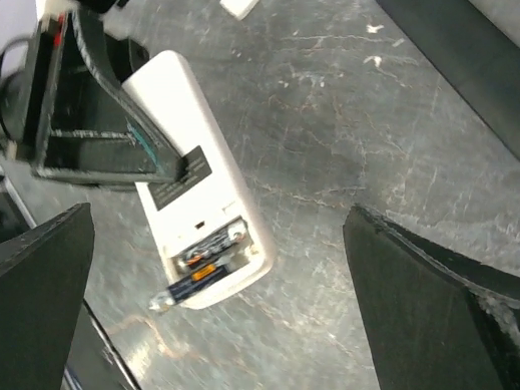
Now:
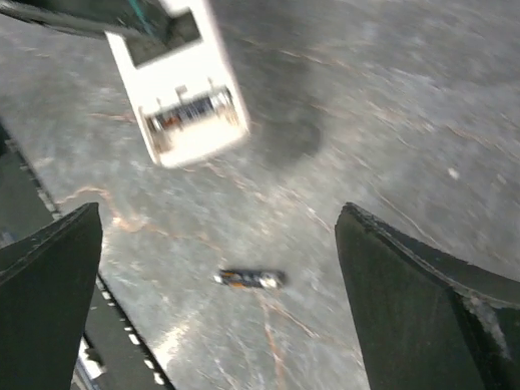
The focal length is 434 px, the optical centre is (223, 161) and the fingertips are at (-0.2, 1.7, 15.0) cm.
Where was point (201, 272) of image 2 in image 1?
out of view
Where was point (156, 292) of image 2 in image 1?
out of view
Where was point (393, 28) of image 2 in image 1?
[381, 176]
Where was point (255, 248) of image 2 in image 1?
[287, 373]
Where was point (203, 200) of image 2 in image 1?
[237, 327]
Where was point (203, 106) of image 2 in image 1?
[222, 240]
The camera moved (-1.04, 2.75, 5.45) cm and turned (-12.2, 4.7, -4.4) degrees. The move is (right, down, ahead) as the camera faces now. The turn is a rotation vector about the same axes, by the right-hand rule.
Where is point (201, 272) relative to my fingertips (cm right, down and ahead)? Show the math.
In image 1: out of view, so can't triangulate
Estimated depth ≈ 28.9 cm
Right of the camera = (x - centre x) · depth / focal length = (201 - 223) · 28.9 / 434 = -1.5 cm
Down from the camera = (y - centre y) · depth / focal length = (272 - 161) · 28.9 / 434 = 7.4 cm
Offset = (right, down, depth) - fingertips = (-1.5, 7.4, 28.9) - (-0.2, 1.7, 15.0) = (-1.3, 5.7, 13.9) cm
If I closed now, would that point be between the fingertips? no
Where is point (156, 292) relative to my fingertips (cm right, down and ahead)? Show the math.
In image 1: out of view, so can't triangulate
Estimated depth ≈ 30.9 cm
Right of the camera = (x - centre x) · depth / focal length = (156 - 223) · 30.9 / 434 = -4.8 cm
Down from the camera = (y - centre y) · depth / focal length = (292 - 161) · 30.9 / 434 = 9.3 cm
Offset = (right, down, depth) - fingertips = (-4.8, 9.3, 30.9) - (-0.2, 1.7, 15.0) = (-4.6, 7.6, 15.9) cm
If I closed now, would that point be between the fingertips? no
